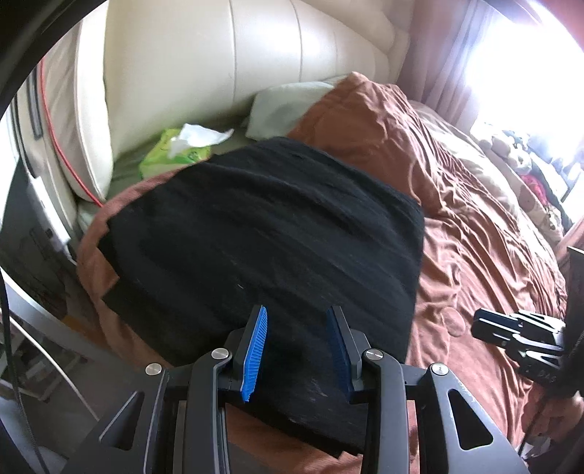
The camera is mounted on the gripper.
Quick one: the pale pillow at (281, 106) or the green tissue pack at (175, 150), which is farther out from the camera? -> The pale pillow.
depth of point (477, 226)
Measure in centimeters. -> ~44.9 centimeters.
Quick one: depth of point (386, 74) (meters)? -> ~0.925 meters.
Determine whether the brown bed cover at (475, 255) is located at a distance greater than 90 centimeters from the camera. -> No.
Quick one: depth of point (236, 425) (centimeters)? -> ~12.8 centimeters.
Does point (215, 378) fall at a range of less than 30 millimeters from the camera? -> No.
